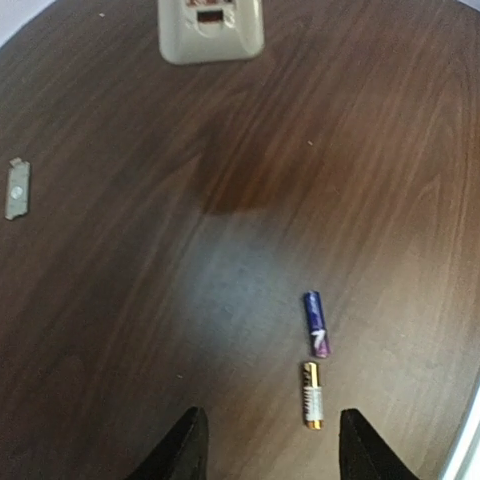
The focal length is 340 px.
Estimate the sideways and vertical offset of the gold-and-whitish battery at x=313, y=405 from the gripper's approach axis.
0.026m to the right, then 0.083m down

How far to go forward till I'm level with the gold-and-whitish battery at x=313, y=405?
0.075m

